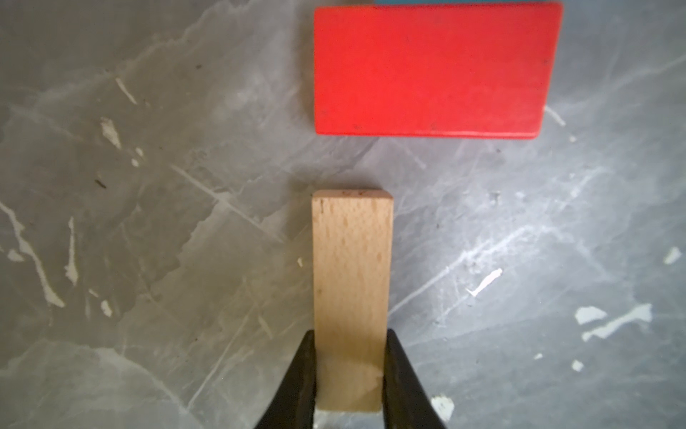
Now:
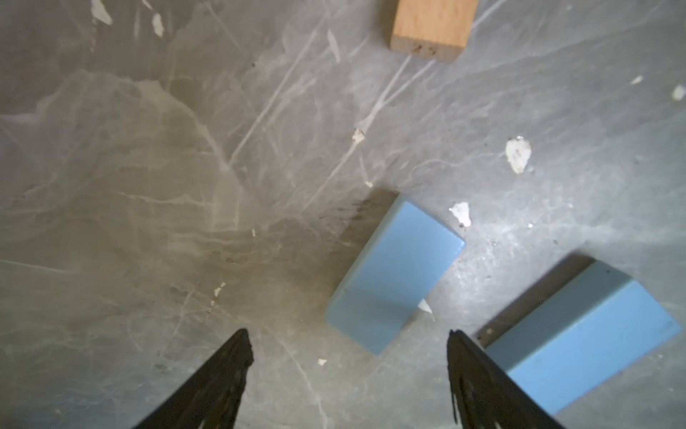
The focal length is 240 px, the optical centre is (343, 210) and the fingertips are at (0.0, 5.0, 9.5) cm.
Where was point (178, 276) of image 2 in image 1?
out of view
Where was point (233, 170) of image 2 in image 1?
[191, 413]
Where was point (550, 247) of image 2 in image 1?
out of view
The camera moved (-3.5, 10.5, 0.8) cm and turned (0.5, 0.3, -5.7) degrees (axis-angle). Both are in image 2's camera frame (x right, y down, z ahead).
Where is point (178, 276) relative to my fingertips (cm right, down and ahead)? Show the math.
Same point in image 1: out of view, so can't triangulate
Depth ≈ 12.5 cm
Right of the camera ≈ -8.6 cm
Down from the camera ≈ 3.2 cm
From the fingertips = (right, down, depth) - fingertips = (-8.6, 3.2, 12.5) - (0.0, 5.0, 9.5) = (-8.6, -1.8, 3.0) cm
Is that point where the fingertips would close? no
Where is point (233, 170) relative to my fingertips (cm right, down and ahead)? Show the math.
Same point in image 1: (191, 413)
Lens distortion: small
Corrected for the turn = (191, 413) rotated by (-0.5, -0.3, 5.7) degrees = (168, 401)
Disparity in y = 401 - 170 = 231 px
Pixels from centre = 401 - 210 = 191 px
Depth = (focal length × move down - pixels from centre × move ahead) / disparity = (240 × 10.5 - 191 × 0.8) / 231 = (2520 - 152.8) / 231 = 2367.2 / 231 = 10.2 cm
Right of the camera = (x - centre x) × depth / focal length = (233 - 343) × 10.2 / 240 = -4.7 cm
Down from the camera = (y - centre y) × depth / focal length = (170 - 210) × 10.2 / 240 = -1.7 cm
From the fingertips = (right, down, depth) - fingertips = (-4.7, -1.7, 10.2) - (0.0, 5.0, 9.5) = (-4.7, -6.7, 0.7) cm
Is that point where the fingertips would close? no
